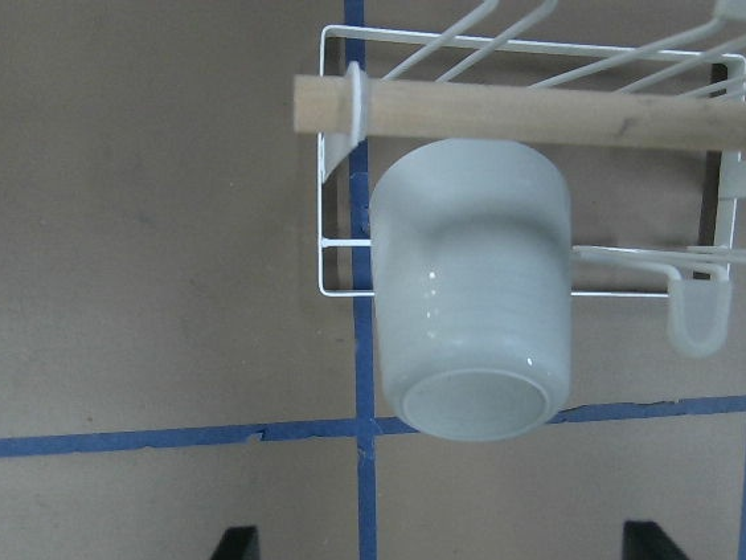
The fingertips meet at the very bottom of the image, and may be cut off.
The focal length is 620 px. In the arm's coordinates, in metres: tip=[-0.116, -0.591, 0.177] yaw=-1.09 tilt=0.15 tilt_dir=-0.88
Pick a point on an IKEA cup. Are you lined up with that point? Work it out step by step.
IKEA cup: pixel (470, 212)
Spot straight below the gripper: (367, 398)
Offset right in the picture ≈ 0.020 m
Offset up in the picture ≈ 0.088 m
Picture right, in the arm's axes = (cos(yaw), sin(yaw)) = (cos(-1.09), sin(-1.09)) = (0.462, -0.887)
Picture up, in the arm's axes = (-sin(yaw), cos(yaw)) = (0.887, 0.462)
Move = offset right × picture right + offset up × picture up = 0.020 × (0.462, -0.887) + 0.088 × (0.887, 0.462) = (0.087, 0.023) m
Goal = tip + move = (-0.116, -0.591) + (0.087, 0.023) = (-0.029, -0.568) m
Length of the move = √(0.087² + 0.023²) = 0.090 m
Lined up (within 0.02 m)? 0.090 ≥ 0.02, so no
